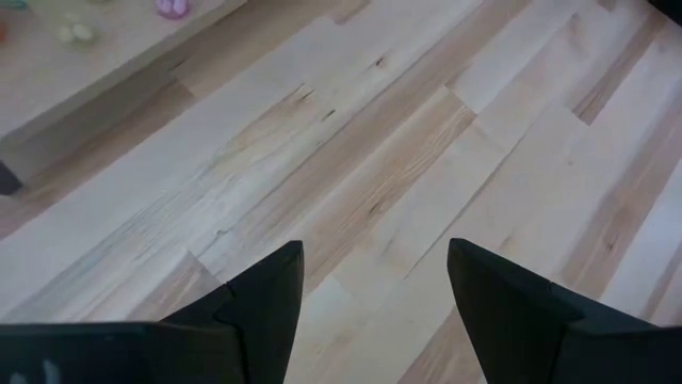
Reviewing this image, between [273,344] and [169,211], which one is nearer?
[273,344]

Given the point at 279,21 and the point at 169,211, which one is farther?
the point at 279,21

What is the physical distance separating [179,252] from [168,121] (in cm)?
10.7

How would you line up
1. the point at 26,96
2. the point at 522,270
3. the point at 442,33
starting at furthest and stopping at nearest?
the point at 442,33 > the point at 26,96 > the point at 522,270

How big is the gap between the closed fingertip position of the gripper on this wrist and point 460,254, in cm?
2.6

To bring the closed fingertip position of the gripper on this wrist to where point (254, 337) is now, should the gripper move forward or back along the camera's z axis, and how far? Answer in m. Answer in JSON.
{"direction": "back", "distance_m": 0.046}

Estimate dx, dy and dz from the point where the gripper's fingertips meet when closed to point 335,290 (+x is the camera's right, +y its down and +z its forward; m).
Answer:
(-0.017, 0.051, 0.146)

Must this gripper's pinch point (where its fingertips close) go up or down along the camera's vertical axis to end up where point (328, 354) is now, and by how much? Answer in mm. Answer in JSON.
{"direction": "down", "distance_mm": 93}

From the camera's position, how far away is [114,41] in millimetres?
239

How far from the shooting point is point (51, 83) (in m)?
0.223

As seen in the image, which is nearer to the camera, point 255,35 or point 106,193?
point 106,193

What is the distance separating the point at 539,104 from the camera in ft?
1.116

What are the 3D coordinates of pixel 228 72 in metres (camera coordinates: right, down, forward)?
(-0.100, -0.107, 0.298)

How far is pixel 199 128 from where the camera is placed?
10.96 inches

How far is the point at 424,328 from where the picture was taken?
0.844ft

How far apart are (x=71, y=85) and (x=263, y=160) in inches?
5.27

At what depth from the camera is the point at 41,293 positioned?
22.6 cm

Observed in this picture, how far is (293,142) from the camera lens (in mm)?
287

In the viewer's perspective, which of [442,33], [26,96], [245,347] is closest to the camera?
[245,347]

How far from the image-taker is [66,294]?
228mm

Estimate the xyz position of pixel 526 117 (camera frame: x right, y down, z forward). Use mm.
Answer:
(177, -75, 332)

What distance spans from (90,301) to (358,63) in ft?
0.928

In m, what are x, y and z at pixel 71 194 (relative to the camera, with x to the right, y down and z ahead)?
(-0.198, -0.001, 0.248)

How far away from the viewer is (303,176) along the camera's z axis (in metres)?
0.280

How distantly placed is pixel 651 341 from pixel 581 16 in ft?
1.544

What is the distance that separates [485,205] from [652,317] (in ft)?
0.549

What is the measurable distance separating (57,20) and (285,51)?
0.164 m
